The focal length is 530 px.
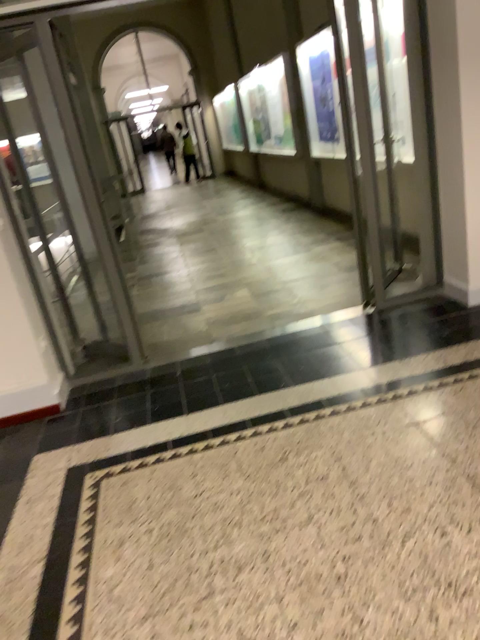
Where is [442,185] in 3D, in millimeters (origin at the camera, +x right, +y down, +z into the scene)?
(1315, -827, 3432)

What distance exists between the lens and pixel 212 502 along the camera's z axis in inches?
84.4

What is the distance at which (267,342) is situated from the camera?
11.5ft

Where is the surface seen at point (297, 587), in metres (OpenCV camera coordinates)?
(0.19, 0.87, 1.68)

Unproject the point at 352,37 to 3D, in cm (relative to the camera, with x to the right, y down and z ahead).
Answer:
(71, -172, 332)

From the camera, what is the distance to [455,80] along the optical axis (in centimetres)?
305

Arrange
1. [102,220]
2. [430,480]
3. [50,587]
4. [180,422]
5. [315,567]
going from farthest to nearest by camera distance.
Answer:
[102,220] > [180,422] > [430,480] > [50,587] > [315,567]

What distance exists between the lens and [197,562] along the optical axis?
185 centimetres

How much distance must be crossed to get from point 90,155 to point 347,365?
6.53 feet

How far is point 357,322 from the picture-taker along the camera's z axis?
3.60 m

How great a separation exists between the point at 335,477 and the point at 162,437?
93 centimetres

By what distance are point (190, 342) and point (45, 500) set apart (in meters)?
1.75

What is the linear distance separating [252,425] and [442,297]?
1835mm

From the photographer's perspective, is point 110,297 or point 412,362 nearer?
point 412,362

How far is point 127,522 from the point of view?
212 cm

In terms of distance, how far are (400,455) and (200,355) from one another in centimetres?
162

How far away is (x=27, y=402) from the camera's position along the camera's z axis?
10.3ft

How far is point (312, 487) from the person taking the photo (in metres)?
2.11

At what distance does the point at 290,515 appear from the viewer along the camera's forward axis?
78.6 inches

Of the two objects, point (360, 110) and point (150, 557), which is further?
point (360, 110)

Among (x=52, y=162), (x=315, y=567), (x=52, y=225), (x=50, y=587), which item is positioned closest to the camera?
(x=315, y=567)

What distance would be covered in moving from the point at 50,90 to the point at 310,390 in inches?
87.3

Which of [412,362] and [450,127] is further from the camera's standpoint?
[450,127]
